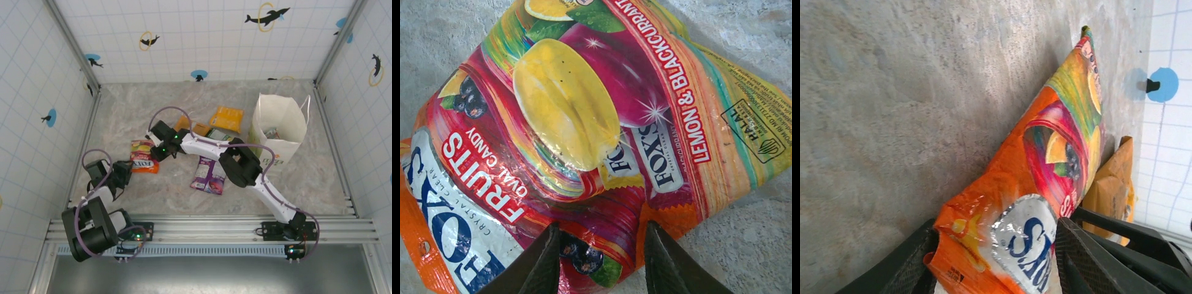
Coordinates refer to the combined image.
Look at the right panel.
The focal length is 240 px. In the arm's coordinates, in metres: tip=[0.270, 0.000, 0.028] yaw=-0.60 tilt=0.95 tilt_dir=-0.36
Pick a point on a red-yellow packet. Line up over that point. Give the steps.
Red-yellow packet: at (1045, 171)
Spot straight below the gripper: (998, 230)
Offset right in the picture ≈ 0.028 m
Offset up in the picture ≈ 0.018 m
Picture right, in the arm's axes = (cos(yaw), sin(yaw)) = (cos(-0.60), sin(-0.60)) = (0.825, -0.565)
Picture up, in the arm's axes = (-sin(yaw), cos(yaw)) = (0.565, 0.825)
Move = offset right * picture right + offset up * picture up = 0.028 * (0.825, -0.565) + 0.018 * (0.565, 0.825) = (0.033, -0.001) m
Target = tip + move = (0.270, 0.000) + (0.033, -0.001) = (0.303, -0.001) m
Length of the move = sqrt(0.033^2 + (-0.001)^2) = 0.033 m
Lined up to begin with (within 0.02 m)? 0.033 >= 0.02, so no
